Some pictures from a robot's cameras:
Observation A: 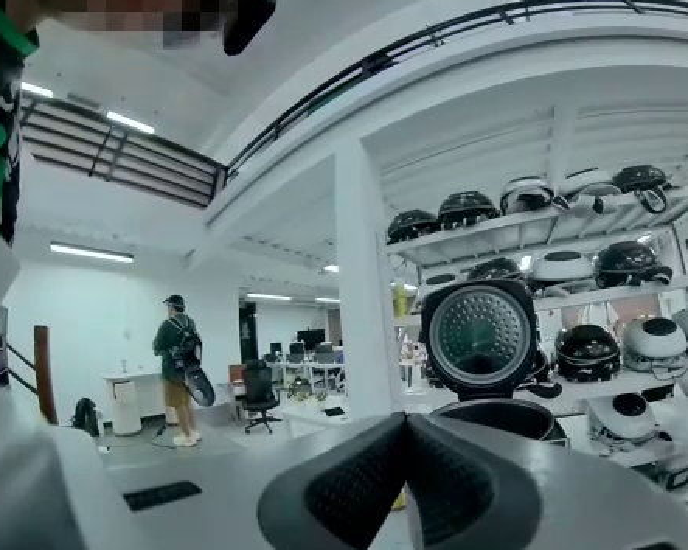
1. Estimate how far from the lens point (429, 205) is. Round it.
Around 9 feet.
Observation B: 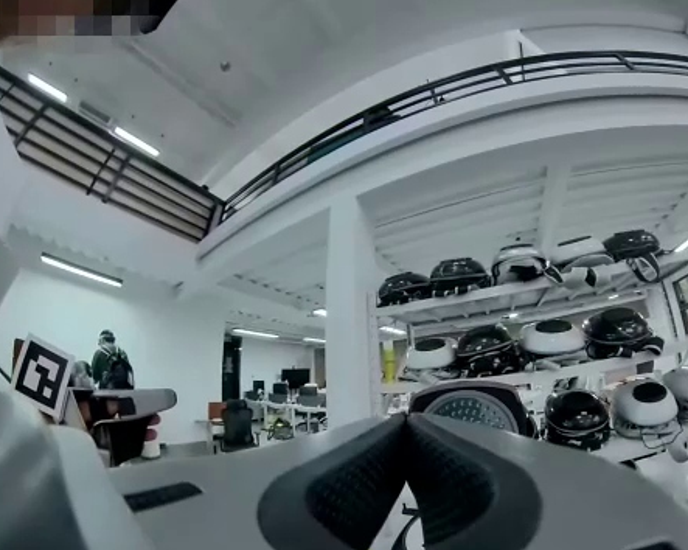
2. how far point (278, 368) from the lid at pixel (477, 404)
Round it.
Around 23 feet.
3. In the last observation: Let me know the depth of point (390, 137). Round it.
Around 5 feet.
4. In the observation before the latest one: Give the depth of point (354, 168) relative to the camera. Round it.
Around 5 feet.
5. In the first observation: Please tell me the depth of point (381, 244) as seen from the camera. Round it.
Around 5 feet.
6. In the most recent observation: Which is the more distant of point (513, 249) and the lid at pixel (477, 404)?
Point (513, 249).
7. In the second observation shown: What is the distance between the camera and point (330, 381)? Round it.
Around 4 feet.
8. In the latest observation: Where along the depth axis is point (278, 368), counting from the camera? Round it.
Around 21 feet.
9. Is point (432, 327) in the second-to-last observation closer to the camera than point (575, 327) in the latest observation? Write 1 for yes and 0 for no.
1
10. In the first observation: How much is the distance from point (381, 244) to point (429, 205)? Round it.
Around 6 feet.
